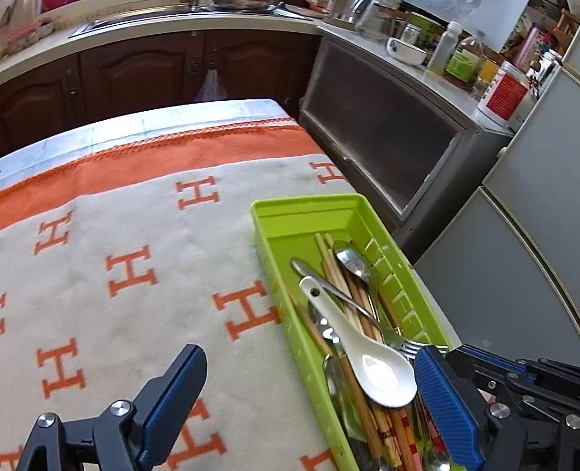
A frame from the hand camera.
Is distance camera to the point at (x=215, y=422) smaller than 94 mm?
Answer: Nope.
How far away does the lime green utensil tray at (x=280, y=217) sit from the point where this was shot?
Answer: The lime green utensil tray at (x=280, y=217) has a depth from the camera of 273 mm.
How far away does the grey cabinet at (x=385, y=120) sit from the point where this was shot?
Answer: Along the camera's viewing axis, the grey cabinet at (x=385, y=120) is 686 mm out.
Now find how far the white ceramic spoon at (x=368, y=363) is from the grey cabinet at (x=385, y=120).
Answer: The vector from the grey cabinet at (x=385, y=120) to the white ceramic spoon at (x=368, y=363) has a length of 653 mm.
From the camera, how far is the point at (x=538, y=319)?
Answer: The distance between the camera and the point at (x=538, y=319) comes out to 416 mm.
